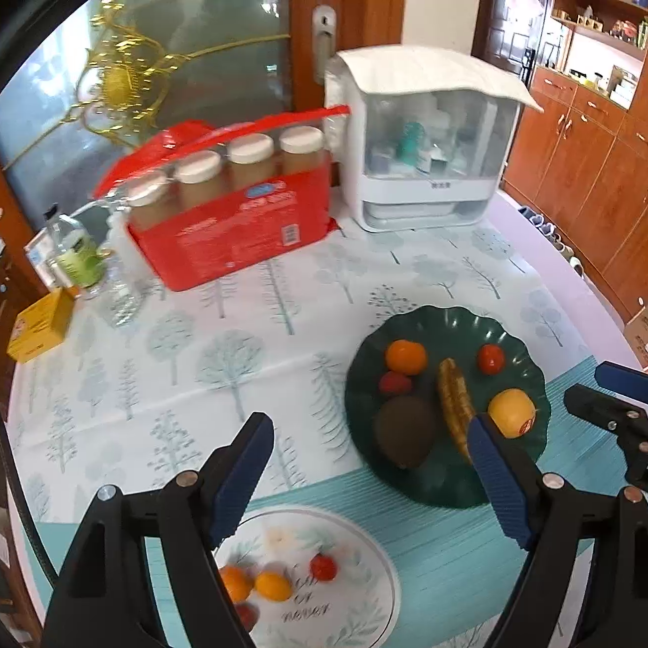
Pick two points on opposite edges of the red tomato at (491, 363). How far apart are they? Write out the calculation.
Physical span ≈ 3.6 cm
Endpoints: (491, 344), (491, 375)
Span in pixels = 375 − 344 = 31 px
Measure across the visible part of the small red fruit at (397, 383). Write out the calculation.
Physical span ≈ 3.6 cm
Endpoints: (379, 383), (412, 383)
Span in pixels = 412 − 379 = 33 px
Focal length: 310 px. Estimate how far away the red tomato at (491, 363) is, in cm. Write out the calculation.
Depth = focal length × physical span ÷ span in pixels = 310 × 3.6 ÷ 31 = 36.0 cm
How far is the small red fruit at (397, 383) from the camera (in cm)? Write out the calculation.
Depth = focal length × physical span ÷ span in pixels = 310 × 3.6 ÷ 33 = 33.8 cm
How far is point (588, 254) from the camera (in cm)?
148.9
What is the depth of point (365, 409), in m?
0.31
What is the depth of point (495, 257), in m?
0.48
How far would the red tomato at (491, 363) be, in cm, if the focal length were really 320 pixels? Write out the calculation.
Depth = focal length × physical span ÷ span in pixels = 320 × 3.6 ÷ 31 = 37.2 cm
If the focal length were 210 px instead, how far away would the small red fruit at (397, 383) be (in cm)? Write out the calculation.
Depth = focal length × physical span ÷ span in pixels = 210 × 3.6 ÷ 33 = 22.9 cm
